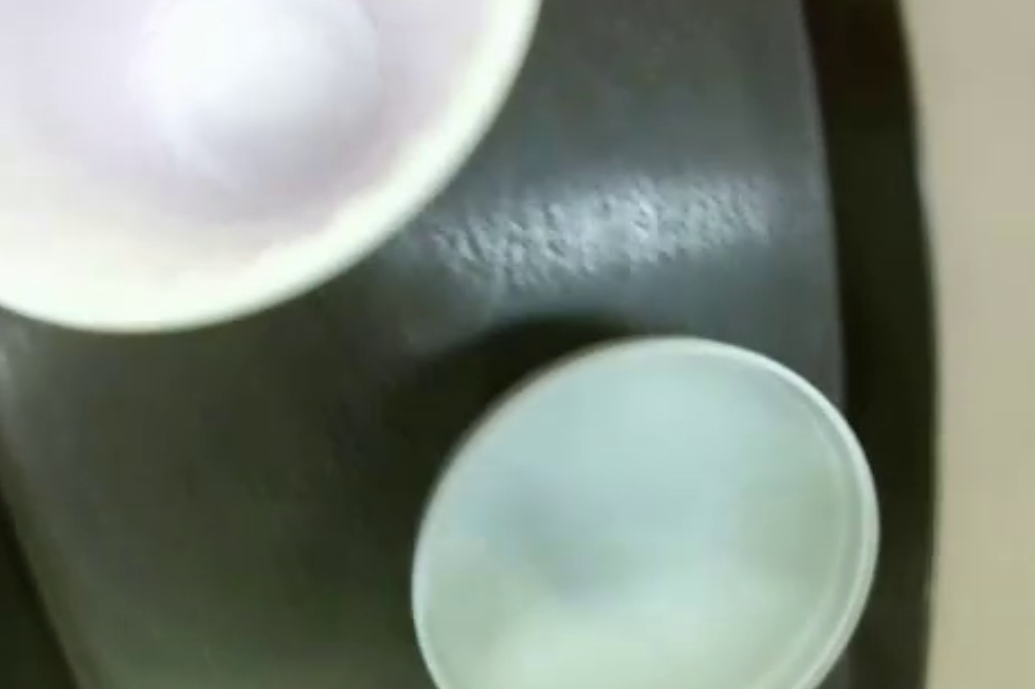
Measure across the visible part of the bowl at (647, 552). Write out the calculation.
True size ≈ 11.1 cm
Edges: (430, 676), (856, 438)
Apparent size = √((856 − 430)² + (676 − 438)²) = 488 px
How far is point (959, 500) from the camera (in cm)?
25.8
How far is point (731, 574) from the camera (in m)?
0.225
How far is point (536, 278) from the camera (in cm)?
21.1
